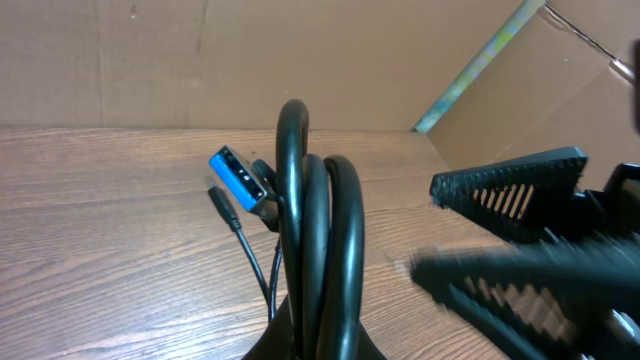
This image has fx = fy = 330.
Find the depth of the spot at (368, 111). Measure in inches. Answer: 34.2 in
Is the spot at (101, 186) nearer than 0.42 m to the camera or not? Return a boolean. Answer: false
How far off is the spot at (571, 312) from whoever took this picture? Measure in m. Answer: 0.112 m
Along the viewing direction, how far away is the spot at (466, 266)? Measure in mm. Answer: 123 mm
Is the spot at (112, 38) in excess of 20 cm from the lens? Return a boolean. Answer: true
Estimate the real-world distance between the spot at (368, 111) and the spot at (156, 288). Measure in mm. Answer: 640 mm
